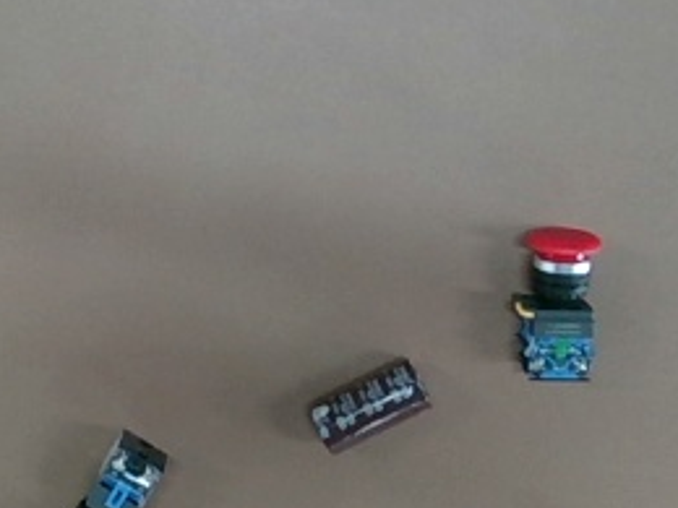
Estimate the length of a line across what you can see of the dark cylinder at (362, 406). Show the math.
Actual span ≈ 6.2 cm
Endpoints: (315, 431), (418, 379)
Apparent span = √((418 − 315)² + (431 − 379)²) = 115 px
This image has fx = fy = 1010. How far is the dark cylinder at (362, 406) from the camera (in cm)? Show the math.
Depth = focal length × actual span / apparent span = 1010 × 6.2 / 115 = 54.5 cm
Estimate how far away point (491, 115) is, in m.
0.538
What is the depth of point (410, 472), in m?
0.580
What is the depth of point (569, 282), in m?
0.529
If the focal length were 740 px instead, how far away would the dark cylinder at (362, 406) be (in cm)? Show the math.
Depth = focal length × actual span / apparent span = 740 × 6.2 / 115 = 39.9 cm
